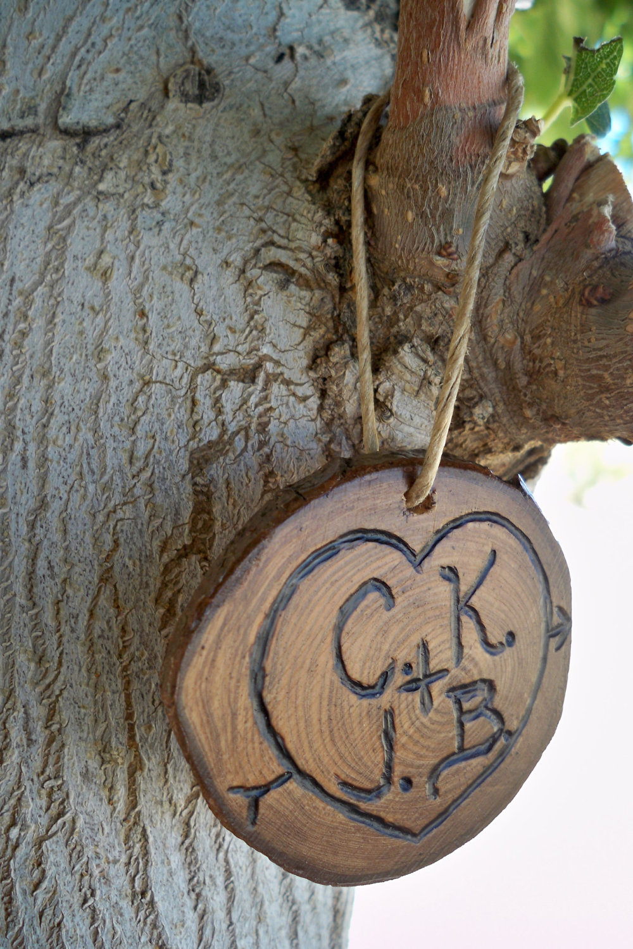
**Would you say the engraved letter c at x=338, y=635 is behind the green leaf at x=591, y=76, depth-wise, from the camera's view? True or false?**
False

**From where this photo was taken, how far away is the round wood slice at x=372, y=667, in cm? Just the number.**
20.5

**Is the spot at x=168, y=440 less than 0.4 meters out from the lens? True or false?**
True

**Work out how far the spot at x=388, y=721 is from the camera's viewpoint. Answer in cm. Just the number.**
20.8

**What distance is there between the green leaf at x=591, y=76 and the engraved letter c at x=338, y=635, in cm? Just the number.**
15.6

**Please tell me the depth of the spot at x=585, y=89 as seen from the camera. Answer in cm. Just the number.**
25.4

